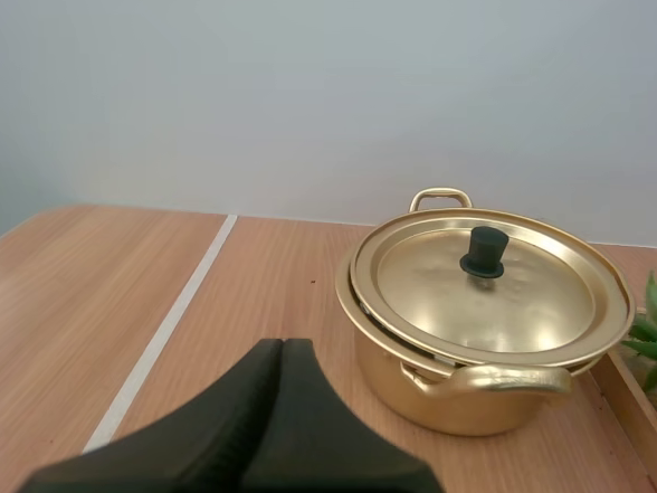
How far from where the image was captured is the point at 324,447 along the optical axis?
62mm

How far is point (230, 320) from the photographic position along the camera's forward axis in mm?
345

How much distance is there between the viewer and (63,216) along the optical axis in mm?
485

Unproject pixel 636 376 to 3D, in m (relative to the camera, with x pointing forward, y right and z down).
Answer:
(0.280, 0.202, 0.085)

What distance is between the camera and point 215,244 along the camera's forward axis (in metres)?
0.446

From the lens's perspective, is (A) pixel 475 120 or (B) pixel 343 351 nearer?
(B) pixel 343 351

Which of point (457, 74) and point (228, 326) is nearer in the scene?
point (228, 326)

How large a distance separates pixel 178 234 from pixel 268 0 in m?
0.242

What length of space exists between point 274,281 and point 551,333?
23.5 centimetres

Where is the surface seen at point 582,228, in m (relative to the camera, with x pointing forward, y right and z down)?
(0.467, 0.276, -0.020)

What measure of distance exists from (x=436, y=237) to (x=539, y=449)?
0.153 meters

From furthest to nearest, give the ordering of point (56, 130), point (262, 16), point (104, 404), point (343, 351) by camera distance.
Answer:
1. point (56, 130)
2. point (262, 16)
3. point (343, 351)
4. point (104, 404)

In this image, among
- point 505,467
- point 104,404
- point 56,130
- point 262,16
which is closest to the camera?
point 505,467

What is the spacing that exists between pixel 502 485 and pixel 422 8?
361 millimetres

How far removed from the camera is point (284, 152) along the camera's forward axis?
45.5 cm

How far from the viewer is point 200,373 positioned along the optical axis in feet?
0.971

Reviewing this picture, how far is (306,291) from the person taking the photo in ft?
1.252

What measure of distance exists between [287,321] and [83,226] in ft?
0.893

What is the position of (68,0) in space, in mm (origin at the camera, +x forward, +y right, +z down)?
(395, -237, -224)

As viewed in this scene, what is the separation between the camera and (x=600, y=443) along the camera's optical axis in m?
0.258

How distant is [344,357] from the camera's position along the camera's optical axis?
31.4 centimetres

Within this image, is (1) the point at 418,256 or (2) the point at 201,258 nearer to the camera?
(1) the point at 418,256

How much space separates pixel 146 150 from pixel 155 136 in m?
0.021
